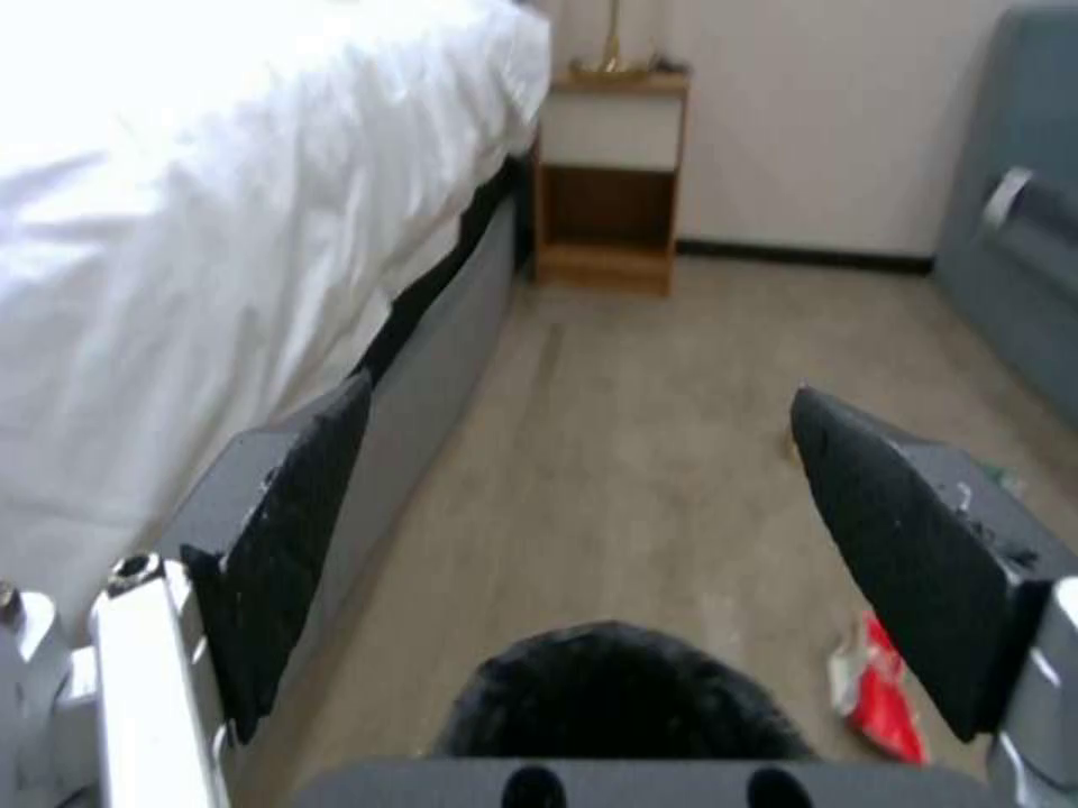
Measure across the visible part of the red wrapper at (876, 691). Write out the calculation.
Physical size ≈ 9.0 cm
Endpoints: (829, 703), (904, 684)
Apparent size = √((904 − 829)² + (703 − 684)²) = 77 px
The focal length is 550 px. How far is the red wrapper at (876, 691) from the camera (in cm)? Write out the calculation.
Distance from the camera = focal length × physical size ÷ apparent size = 550 × 9.0 ÷ 77 = 64.3 cm
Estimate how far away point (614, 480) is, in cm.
98.8
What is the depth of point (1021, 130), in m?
1.44
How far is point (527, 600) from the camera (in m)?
0.79
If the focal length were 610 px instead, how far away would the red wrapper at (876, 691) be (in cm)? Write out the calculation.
Distance from the camera = focal length × physical size ÷ apparent size = 610 × 9.0 ÷ 77 = 71.3 cm
